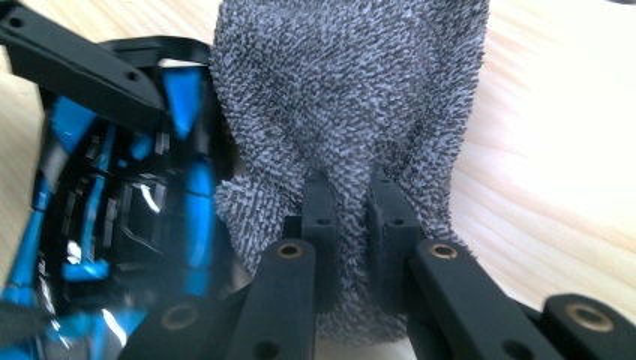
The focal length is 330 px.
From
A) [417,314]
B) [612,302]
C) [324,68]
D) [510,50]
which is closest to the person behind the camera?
[417,314]

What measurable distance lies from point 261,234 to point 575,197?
0.129 meters

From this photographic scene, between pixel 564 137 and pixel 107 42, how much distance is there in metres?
0.189

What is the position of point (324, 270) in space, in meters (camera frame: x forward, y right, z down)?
(0.069, 0.002, 0.019)

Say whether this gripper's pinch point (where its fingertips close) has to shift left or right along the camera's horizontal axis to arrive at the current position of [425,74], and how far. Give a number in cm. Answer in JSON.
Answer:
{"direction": "right", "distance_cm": 2.2}

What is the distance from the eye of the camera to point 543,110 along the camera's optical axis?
150 mm

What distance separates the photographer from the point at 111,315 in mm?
93

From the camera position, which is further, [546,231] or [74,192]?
[546,231]

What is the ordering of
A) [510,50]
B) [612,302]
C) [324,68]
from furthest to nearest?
[510,50], [612,302], [324,68]

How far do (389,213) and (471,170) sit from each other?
3.32 inches

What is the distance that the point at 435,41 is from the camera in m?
0.094

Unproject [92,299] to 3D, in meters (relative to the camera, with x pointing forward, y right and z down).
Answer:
(0.094, -0.065, 0.035)

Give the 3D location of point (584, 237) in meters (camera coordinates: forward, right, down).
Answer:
(0.126, 0.104, 0.023)

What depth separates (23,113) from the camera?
5.99 inches

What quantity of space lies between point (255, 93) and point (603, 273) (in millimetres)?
141

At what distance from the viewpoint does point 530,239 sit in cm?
12.6

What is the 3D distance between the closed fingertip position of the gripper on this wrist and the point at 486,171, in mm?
69

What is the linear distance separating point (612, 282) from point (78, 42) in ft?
0.635

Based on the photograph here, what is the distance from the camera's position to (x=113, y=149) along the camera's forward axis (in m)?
0.111

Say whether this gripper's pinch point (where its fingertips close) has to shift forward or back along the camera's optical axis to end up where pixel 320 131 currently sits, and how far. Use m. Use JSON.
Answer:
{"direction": "back", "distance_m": 0.023}

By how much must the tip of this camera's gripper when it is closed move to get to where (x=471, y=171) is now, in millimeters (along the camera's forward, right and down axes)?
(26, 57, -10)

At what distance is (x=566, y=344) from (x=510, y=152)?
0.110 metres

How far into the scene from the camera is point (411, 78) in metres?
0.089

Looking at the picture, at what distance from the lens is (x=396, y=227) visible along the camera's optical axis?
6.7 cm

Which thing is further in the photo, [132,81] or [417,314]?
[132,81]

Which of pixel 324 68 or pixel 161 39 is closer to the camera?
pixel 324 68

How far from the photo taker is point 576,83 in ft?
0.514
